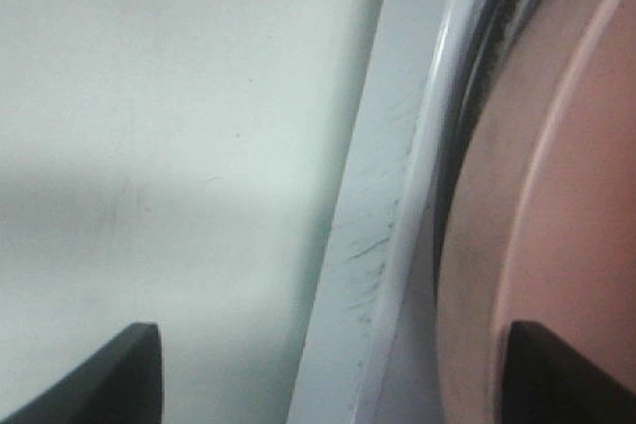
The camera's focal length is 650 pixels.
planar fingertip move to the round shallow pink dish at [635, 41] ... 80 mm right and 50 mm up
forward reach from the jaw tips to the round shallow pink dish ... 71 mm
